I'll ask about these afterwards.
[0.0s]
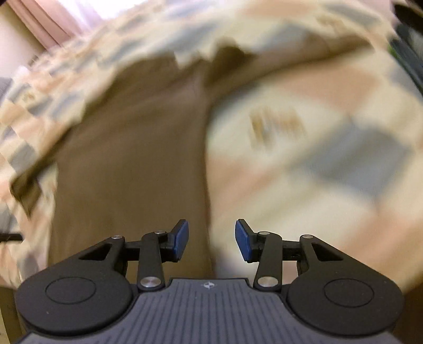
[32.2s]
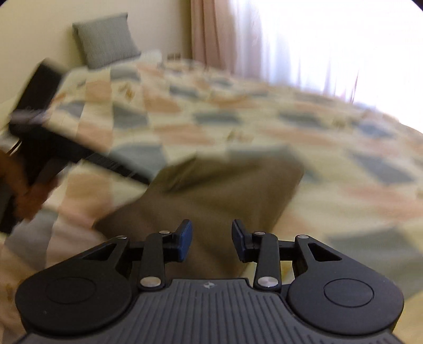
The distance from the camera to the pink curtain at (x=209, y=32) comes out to one hundred forty centimetres.
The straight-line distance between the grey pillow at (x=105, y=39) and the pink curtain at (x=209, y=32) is ninety-five centimetres.
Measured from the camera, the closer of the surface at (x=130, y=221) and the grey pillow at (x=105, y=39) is the surface at (x=130, y=221).
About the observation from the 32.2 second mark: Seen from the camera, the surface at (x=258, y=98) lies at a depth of sixty-six centimetres.
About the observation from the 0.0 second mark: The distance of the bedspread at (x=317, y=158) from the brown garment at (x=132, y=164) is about twenty-six centimetres.
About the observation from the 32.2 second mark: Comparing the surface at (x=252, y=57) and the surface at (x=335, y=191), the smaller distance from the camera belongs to the surface at (x=335, y=191).
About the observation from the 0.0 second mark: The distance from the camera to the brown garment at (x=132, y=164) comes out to twenty-nine centimetres.
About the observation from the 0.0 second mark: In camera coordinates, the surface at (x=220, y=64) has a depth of thirty-one centimetres.
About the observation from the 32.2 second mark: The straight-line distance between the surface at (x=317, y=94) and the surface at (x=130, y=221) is eighty-nine centimetres.
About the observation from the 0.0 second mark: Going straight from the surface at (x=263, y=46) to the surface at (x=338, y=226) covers thirty-four centimetres.
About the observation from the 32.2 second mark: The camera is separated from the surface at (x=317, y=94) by seventy-three centimetres.
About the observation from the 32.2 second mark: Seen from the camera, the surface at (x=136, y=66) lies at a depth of seventy-three centimetres.
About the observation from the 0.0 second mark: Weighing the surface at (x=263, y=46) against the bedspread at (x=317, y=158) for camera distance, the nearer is the bedspread at (x=317, y=158).
